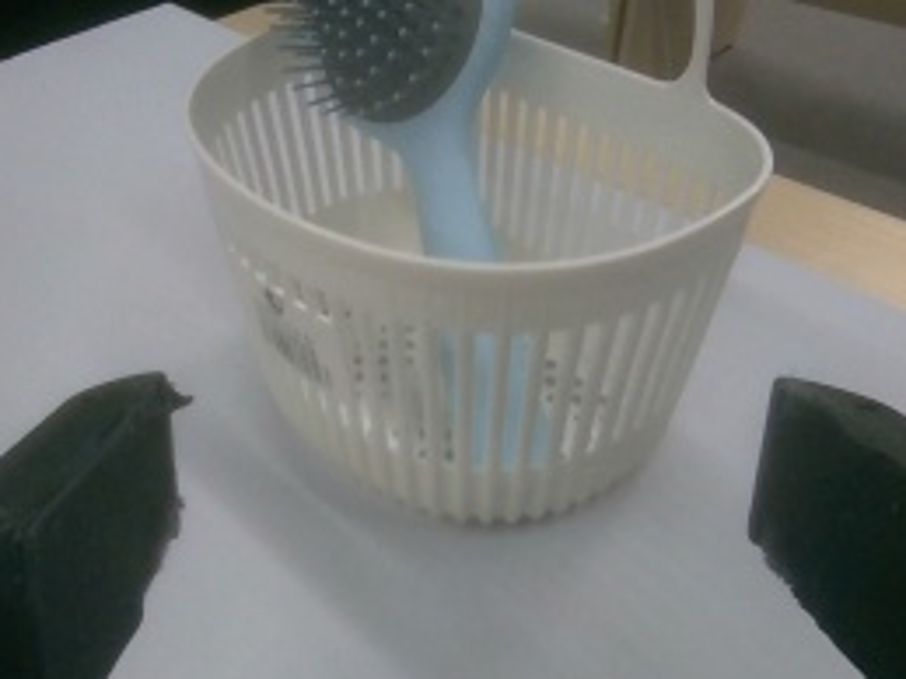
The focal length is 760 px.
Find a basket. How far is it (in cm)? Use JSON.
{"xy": [624, 169], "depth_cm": 23.2}
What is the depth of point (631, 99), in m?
0.218
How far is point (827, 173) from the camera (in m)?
1.612
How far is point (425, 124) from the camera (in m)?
0.227
